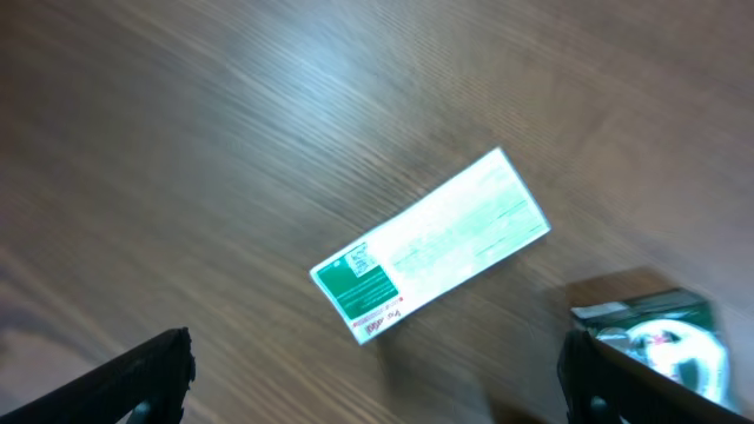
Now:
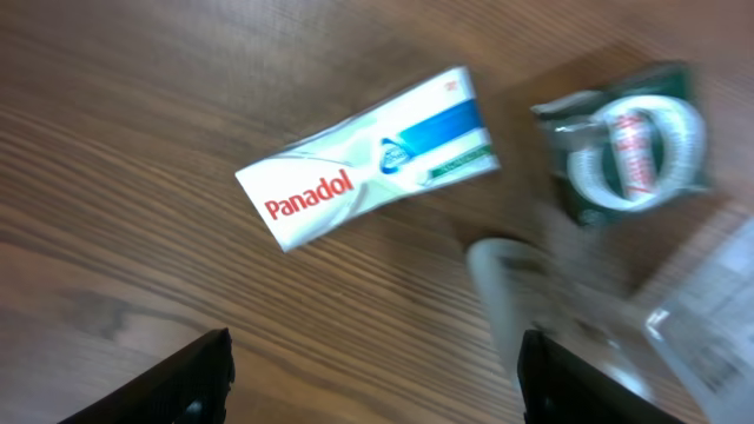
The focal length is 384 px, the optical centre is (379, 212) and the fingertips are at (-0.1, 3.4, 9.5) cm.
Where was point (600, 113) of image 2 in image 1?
[635, 329]
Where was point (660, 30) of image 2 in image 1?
[679, 263]
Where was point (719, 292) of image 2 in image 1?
out of view
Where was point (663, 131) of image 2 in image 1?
[694, 357]
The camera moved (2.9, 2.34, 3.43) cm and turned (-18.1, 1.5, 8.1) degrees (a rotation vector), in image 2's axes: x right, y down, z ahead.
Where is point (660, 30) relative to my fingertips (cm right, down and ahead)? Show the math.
Match in image 1: (679, 263)
Lens distortion: small
With the camera's turn undone = (679, 263) rotated by (18.1, -1.5, -8.1) degrees = (666, 98)
Parallax in y = 98 - 30 = 68 px
Pixels from centre = 98 - 212 = -114 px
Depth = (focal length * move down - pixels from centre * move ahead) / parallax = (384 * 2.34 - (-114) * 3.43) / 68 = (898.56 - (-391.02)) / 68 = 1289.58 / 68 = 19.0 cm
Right of the camera: about 14.1 cm
Down from the camera: about -9.2 cm
Offset = (right, down, depth) - fingertips = (14.1, -9.2, 19.0) - (-0.1, 3.4, 9.5) = (14.2, -12.6, 9.5) cm
If I closed now, would that point be between the fingertips? no
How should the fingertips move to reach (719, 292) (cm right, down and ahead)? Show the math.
Match in image 1: out of view, so can't triangulate
Depth by eye: about 22.0 cm
Right of the camera: about 19.8 cm
Down from the camera: about 4.6 cm
Offset = (right, down, depth) - fingertips = (19.8, 4.6, 22.0) - (-0.1, 3.4, 9.5) = (19.9, 1.2, 12.5) cm
If I closed now, would that point be between the fingertips? no
